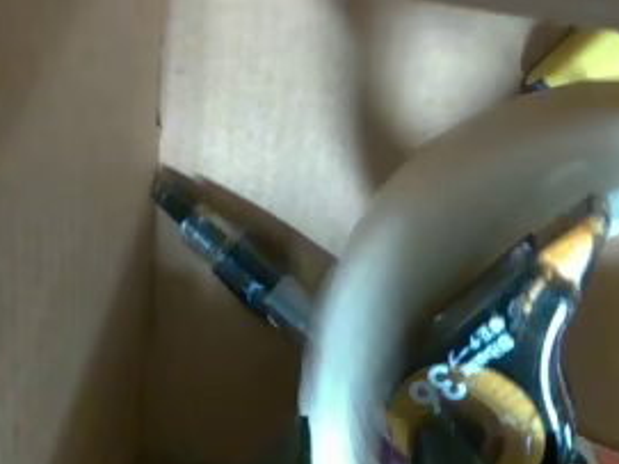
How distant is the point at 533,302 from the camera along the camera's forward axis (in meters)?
0.12

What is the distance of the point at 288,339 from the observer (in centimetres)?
17.4

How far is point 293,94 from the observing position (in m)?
0.15

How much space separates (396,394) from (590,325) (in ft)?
0.18

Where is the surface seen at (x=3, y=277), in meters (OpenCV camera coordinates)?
(-0.043, 0.006, 0.108)

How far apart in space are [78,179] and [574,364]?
0.11 m

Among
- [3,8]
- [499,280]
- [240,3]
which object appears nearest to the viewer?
[3,8]

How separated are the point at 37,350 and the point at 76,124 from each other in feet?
0.12

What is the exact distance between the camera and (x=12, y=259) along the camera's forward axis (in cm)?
10.9

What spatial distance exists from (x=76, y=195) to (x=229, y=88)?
0.04m

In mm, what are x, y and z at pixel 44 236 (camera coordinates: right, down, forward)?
(-41, 1, 118)

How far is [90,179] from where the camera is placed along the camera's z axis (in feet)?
0.43

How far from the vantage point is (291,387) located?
18.1cm

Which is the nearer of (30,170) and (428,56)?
(30,170)

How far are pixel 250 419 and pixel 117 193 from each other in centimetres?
7.2

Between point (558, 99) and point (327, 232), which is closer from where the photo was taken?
point (558, 99)

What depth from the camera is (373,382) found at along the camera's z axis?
0.428 ft

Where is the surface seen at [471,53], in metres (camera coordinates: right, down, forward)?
(0.032, -0.035, 0.143)

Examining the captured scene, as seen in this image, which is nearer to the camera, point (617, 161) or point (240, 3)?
point (617, 161)

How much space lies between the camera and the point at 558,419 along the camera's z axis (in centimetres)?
12.8

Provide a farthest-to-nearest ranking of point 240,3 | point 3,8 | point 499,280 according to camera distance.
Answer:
point 240,3 > point 499,280 > point 3,8

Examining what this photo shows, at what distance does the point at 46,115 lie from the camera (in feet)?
0.36

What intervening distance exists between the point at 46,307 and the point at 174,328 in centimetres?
5.8
